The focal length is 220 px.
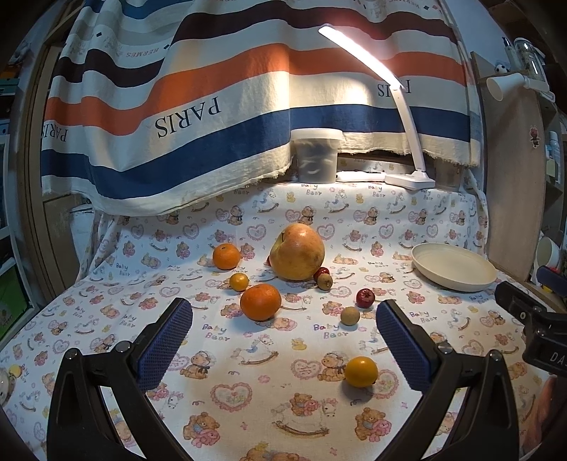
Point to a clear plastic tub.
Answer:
[316, 156]

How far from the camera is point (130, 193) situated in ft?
1.027

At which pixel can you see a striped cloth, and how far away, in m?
(212, 106), 0.316 m

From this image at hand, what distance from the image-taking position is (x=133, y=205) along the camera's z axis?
314mm

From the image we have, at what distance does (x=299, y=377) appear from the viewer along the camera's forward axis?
0.170 m

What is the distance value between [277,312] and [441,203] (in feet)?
1.428

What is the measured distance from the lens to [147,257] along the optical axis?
396 mm

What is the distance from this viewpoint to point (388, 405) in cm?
12.6

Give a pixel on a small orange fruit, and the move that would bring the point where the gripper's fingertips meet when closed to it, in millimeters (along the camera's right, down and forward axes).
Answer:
(361, 371), offset (66, 77, 18)

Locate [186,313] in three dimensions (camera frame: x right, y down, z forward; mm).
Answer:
(-49, 39, 99)

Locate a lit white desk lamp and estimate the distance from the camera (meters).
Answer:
(407, 179), 0.386 meters

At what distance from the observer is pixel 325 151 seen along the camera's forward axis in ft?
1.260

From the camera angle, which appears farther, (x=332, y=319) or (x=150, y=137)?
(x=150, y=137)

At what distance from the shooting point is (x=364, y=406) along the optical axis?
13.0 centimetres

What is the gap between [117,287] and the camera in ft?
1.063

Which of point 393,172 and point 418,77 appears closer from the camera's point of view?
point 418,77

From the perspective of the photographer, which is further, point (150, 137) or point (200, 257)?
point (200, 257)

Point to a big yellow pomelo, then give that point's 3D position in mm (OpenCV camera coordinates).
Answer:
(297, 253), at (22, 22, 303)

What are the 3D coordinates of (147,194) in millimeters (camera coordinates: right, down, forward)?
(-237, -74, 327)

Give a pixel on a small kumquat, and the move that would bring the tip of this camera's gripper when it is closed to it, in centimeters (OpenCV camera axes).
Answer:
[239, 281], offset (-6.2, 3.0, 17.9)

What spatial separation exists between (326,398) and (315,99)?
1.689ft

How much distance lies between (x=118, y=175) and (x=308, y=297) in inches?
15.53
